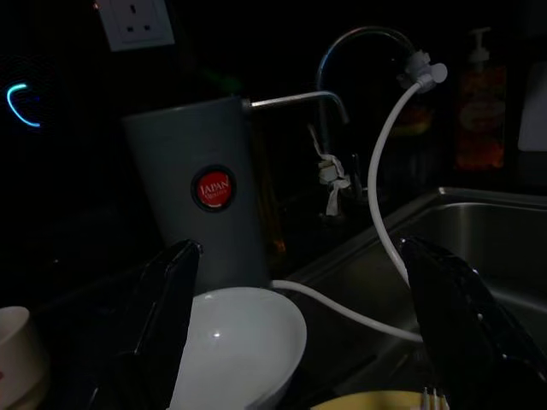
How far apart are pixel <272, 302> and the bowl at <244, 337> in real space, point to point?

about 0.045 meters

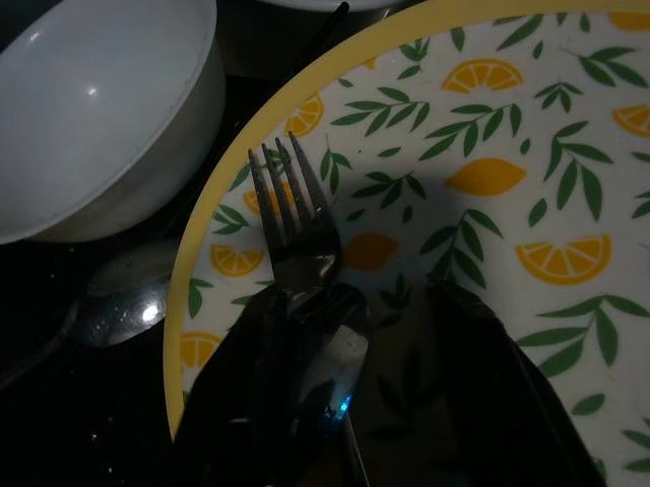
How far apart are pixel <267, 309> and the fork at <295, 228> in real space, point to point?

about 0.038 meters

